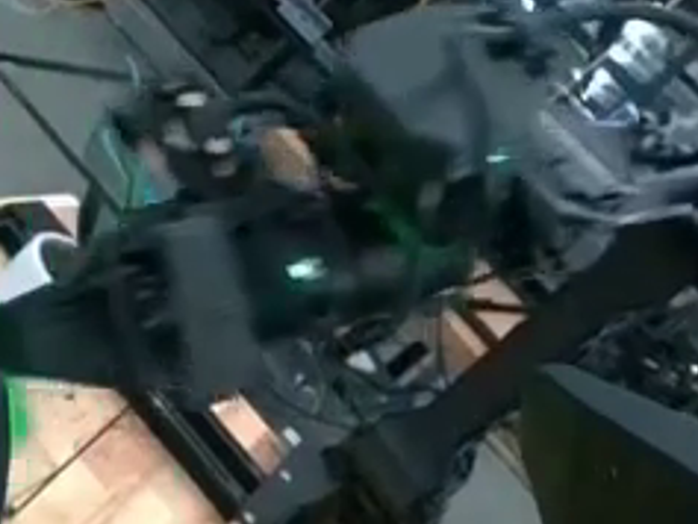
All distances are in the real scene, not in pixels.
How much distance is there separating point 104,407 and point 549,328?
0.337 meters

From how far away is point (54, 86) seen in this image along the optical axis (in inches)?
152.23

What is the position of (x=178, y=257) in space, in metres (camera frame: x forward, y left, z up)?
(0.275, 0.050, 0.001)

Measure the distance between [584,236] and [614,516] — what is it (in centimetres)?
32.7

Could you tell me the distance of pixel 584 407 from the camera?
0.099 m

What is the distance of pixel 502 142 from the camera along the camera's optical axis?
0.320 meters

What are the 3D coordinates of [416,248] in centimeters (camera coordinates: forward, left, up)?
(34.8, -2.2, 0.5)

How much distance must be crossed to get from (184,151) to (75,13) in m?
4.889

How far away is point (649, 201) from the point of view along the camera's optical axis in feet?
1.608

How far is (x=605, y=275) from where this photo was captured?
0.645 metres

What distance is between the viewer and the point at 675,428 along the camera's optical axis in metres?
0.093

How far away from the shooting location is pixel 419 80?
321 millimetres

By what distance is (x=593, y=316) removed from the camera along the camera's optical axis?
65.2 cm

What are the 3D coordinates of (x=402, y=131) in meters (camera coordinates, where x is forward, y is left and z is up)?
(0.309, -0.015, 0.042)

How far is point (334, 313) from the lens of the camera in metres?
0.350
